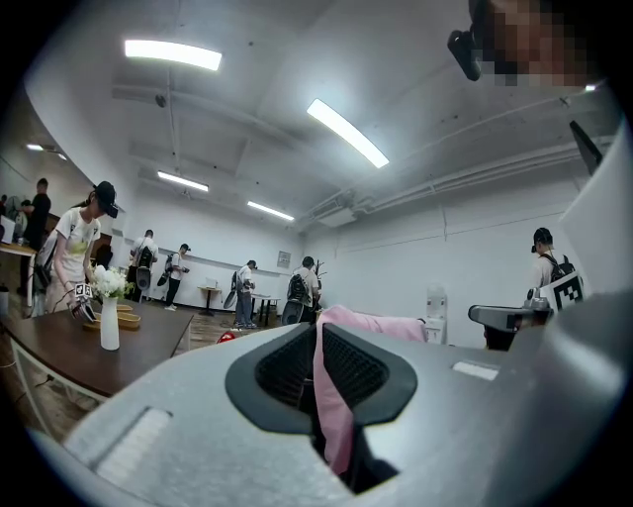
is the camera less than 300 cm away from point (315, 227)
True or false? False
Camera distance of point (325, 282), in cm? 433.1 cm
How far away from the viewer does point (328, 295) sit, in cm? 408.4 cm
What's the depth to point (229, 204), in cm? 412.4 cm
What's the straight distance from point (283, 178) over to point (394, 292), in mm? 3570 mm
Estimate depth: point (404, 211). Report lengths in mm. 2854 mm
